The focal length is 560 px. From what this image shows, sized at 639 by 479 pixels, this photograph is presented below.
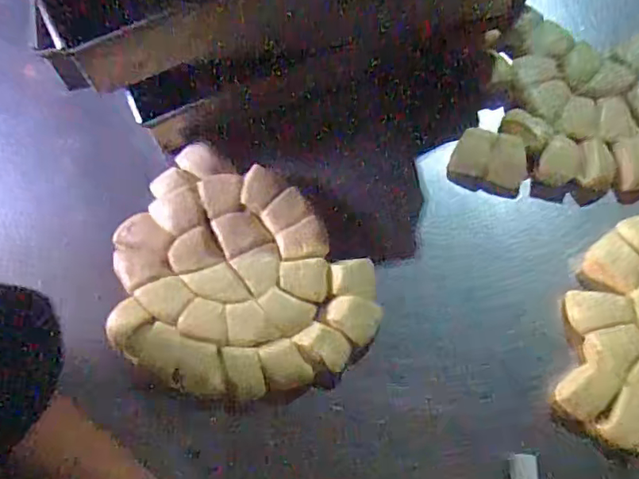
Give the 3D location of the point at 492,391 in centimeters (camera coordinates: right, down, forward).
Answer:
(15.5, 13.6, 49.9)

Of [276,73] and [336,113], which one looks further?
[336,113]

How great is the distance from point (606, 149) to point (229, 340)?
413 mm

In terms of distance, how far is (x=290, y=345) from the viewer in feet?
1.633

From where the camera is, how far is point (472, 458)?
0.486m

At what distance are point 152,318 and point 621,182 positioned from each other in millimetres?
471

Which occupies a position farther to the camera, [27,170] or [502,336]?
[27,170]

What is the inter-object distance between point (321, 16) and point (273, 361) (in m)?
0.301

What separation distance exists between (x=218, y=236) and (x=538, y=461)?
0.347 metres

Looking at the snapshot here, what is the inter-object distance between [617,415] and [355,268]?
259 millimetres

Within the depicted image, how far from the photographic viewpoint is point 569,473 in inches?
18.86

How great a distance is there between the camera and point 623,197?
55.2cm

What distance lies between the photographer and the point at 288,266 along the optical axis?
51.6 cm

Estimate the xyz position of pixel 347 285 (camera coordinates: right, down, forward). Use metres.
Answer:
(0.026, 0.043, 0.516)

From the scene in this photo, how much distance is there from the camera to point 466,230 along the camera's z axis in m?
0.553

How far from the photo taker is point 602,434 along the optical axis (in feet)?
1.570

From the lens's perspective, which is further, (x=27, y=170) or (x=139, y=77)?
(x=27, y=170)

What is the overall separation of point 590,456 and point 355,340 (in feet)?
0.738

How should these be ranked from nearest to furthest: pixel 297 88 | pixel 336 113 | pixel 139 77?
1. pixel 139 77
2. pixel 297 88
3. pixel 336 113

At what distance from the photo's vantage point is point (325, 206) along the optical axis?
0.536 metres

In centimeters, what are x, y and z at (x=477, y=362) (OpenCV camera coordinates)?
(14.4, 11.3, 50.7)

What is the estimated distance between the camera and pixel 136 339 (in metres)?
0.499

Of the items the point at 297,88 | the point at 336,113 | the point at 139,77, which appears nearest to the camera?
the point at 139,77
